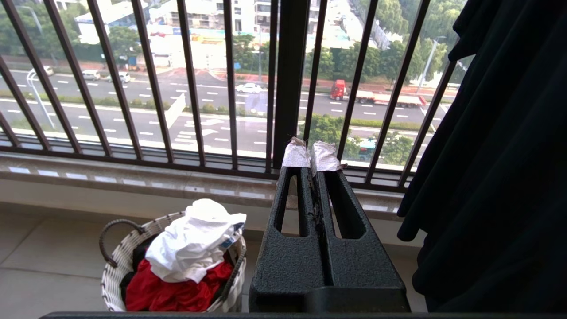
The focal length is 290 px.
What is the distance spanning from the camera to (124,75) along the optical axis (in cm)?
96.9

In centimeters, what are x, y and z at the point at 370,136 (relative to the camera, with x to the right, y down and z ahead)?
(30.5, -8.3, 101.2)

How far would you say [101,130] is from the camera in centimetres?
108.7

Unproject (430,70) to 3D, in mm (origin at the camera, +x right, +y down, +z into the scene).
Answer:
(415, -254, 814)

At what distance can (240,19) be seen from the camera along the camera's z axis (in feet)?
2.64

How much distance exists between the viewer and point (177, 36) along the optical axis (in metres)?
0.86

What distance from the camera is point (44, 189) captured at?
123.0 centimetres

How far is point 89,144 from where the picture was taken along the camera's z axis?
118.9 centimetres

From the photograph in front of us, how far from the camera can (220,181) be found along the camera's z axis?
1179 mm

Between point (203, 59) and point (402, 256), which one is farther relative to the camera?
point (402, 256)

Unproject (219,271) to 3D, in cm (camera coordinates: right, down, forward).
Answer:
(-17.1, 29.5, 77.3)

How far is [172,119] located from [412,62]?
824 millimetres

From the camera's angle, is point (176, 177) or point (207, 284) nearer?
point (207, 284)

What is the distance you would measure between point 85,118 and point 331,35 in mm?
976

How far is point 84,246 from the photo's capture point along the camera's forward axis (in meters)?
1.23

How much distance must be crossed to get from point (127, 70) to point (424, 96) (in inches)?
37.42

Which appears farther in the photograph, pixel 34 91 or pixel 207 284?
pixel 34 91

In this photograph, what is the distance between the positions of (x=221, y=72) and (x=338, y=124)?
419 millimetres

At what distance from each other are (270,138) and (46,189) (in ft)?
3.29

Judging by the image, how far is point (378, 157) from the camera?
1.01 metres

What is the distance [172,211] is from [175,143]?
30.3 cm
